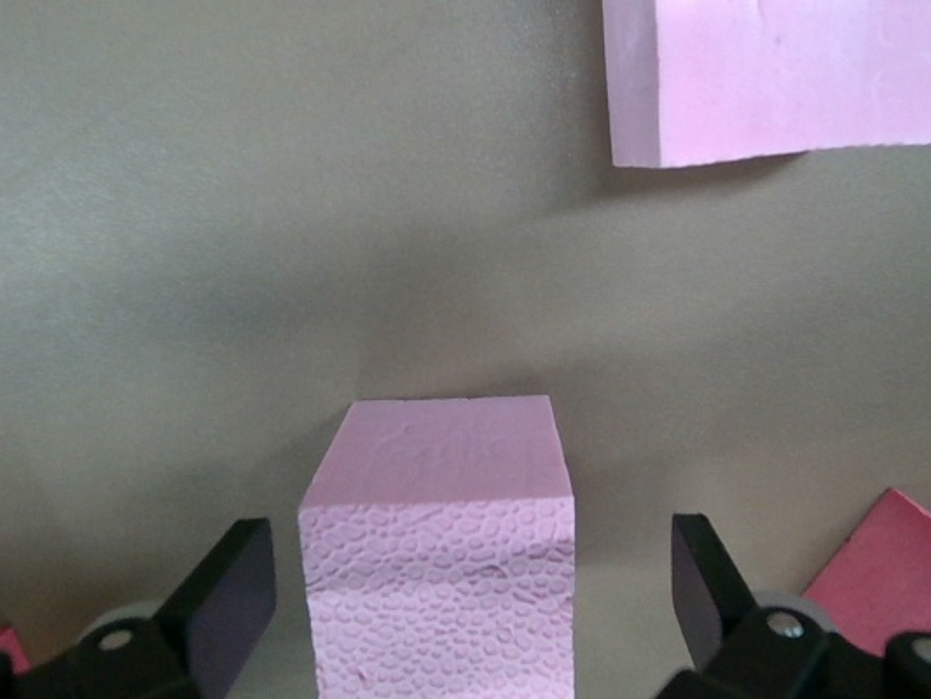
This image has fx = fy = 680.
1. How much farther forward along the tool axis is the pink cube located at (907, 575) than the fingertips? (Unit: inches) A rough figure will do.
1 in
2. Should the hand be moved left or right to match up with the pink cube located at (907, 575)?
right
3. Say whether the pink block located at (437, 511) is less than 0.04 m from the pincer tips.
yep
